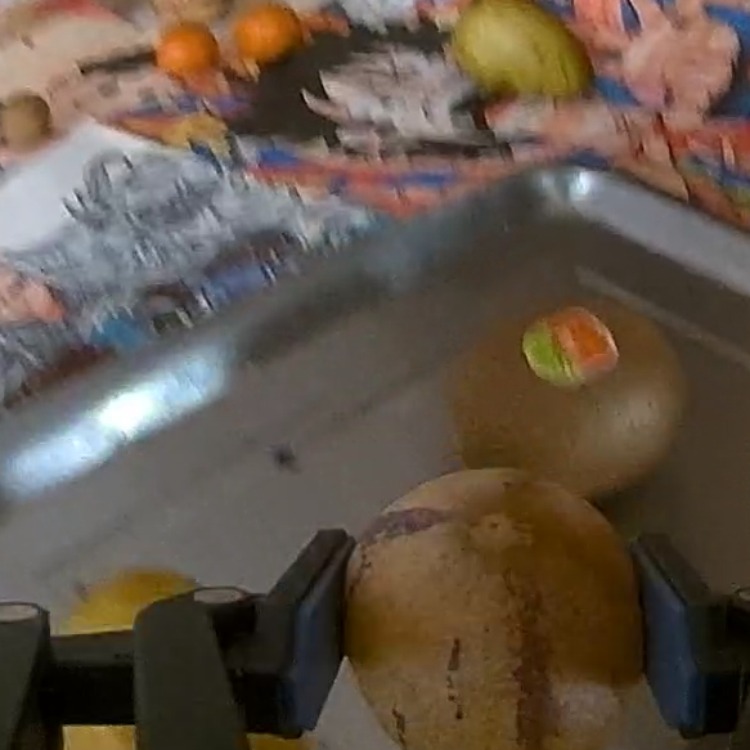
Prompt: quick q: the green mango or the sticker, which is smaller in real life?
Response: the sticker

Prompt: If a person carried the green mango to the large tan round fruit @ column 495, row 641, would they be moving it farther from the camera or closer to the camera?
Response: closer

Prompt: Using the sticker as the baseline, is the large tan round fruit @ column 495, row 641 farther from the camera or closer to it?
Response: closer

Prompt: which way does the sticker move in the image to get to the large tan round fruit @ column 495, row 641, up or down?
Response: down

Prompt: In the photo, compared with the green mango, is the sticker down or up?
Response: down

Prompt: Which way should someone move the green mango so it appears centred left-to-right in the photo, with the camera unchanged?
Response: left

